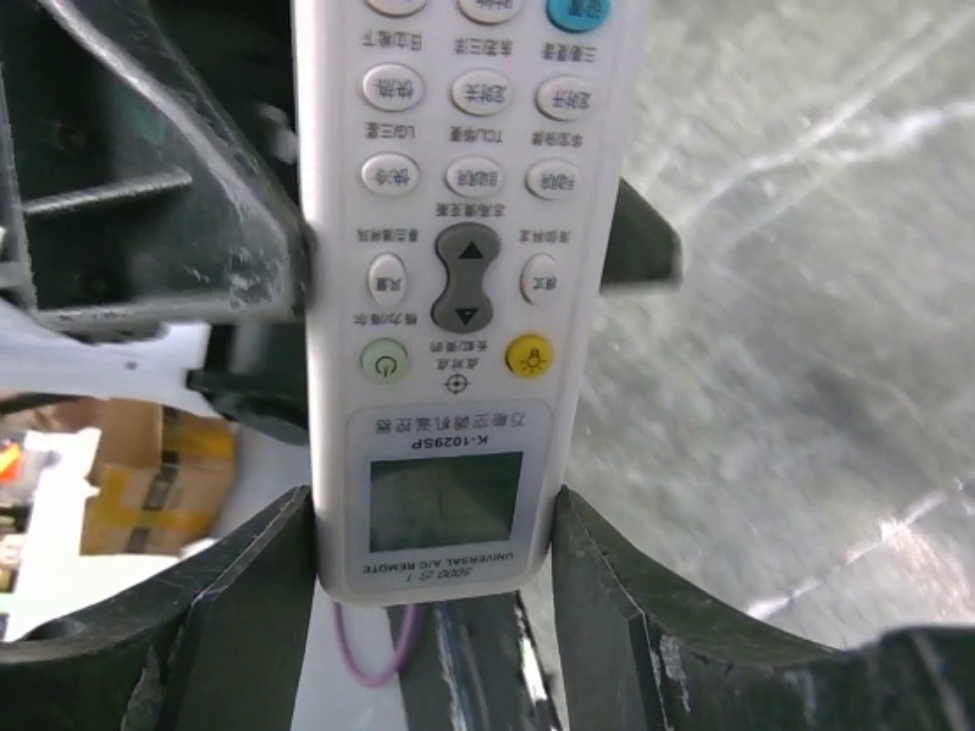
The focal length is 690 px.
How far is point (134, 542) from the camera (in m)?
0.868
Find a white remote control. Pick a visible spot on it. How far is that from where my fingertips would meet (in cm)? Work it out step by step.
Where the fingertips would meet: at (434, 504), depth ≈ 14.9 cm
White remote control: at (464, 123), depth ≈ 9.9 cm
Ahead = object depth - fingertip depth = 9.9 - 14.9 = -5.0 cm
Right of the fingertips ≈ 0.6 cm
Down from the fingertips ≈ -6.1 cm
Total distance = sqrt(ahead^2 + right^2 + down^2) = sqrt((-5.0)^2 + 0.6^2 + (-6.1)^2) = 7.9 cm
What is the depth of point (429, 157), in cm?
10.0
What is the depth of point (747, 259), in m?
0.294
